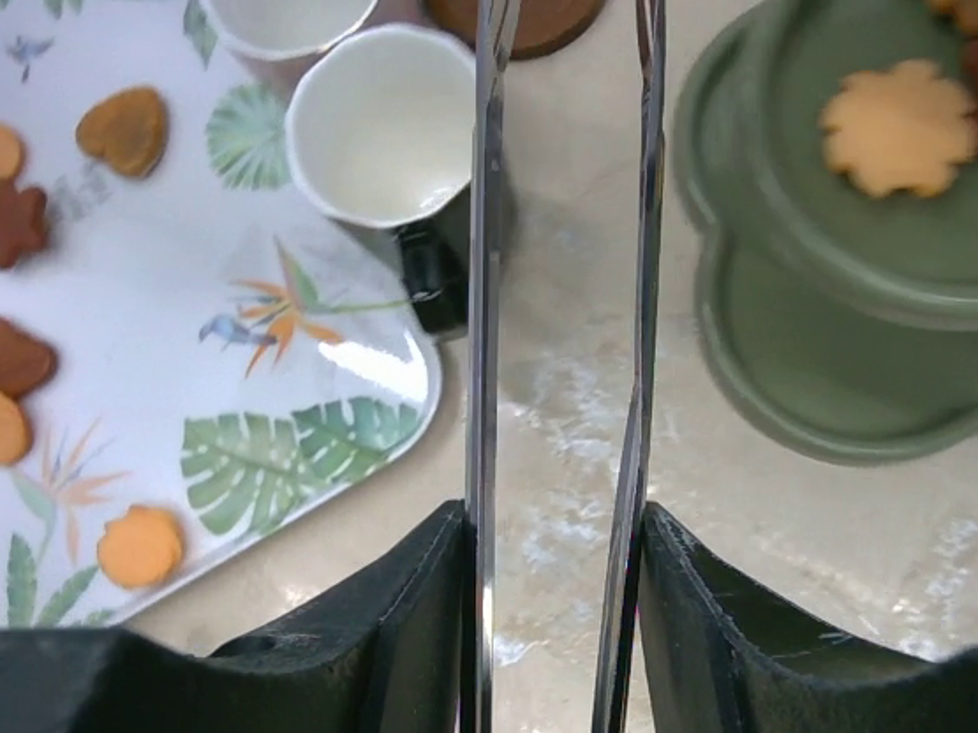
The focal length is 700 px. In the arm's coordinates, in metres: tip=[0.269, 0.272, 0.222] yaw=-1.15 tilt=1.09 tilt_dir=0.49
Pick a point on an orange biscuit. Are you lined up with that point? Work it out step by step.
Orange biscuit: at (141, 547)
Spot straight below the gripper: (605, 552)
Offset right in the image ≈ -0.235 m
Offset up in the image ≈ 0.001 m
Image right, in the arm's axes = (cos(yaw), sin(yaw)) = (cos(-1.15), sin(-1.15)) = (0.408, -0.913)
Image up, in the arm's axes = (-sin(yaw), cos(yaw)) = (0.913, 0.408)
Move = offset right · image right + offset up · image up = -0.235 · (0.408, -0.913) + 0.001 · (0.913, 0.408) = (-0.095, 0.215) m
New position = tip + move = (0.269, 0.272) + (-0.095, 0.215) = (0.174, 0.487) m
Distance to move = √((-0.095)² + 0.215²) = 0.235 m
Lined up (within 0.02 m)? 0.235 ≥ 0.02, so no
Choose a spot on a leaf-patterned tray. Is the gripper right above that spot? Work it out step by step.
Leaf-patterned tray: at (251, 365)
Spot straight below the gripper: (605, 552)
Offset right in the image ≈ -0.188 m
Offset up in the image ≈ 0.098 m
Image right, in the arm's axes = (cos(yaw), sin(yaw)) = (cos(-1.15), sin(-1.15)) = (0.408, -0.913)
Image up, in the arm's axes = (-sin(yaw), cos(yaw)) = (0.913, 0.408)
Move = offset right · image right + offset up · image up = -0.188 · (0.408, -0.913) + 0.098 · (0.913, 0.408) = (0.013, 0.212) m
New position = tip + move = (0.269, 0.272) + (0.013, 0.212) = (0.282, 0.484) m
Distance to move = √(0.013² + 0.212²) = 0.212 m
Lined up (within 0.02 m)? 0.212 ≥ 0.02, so no
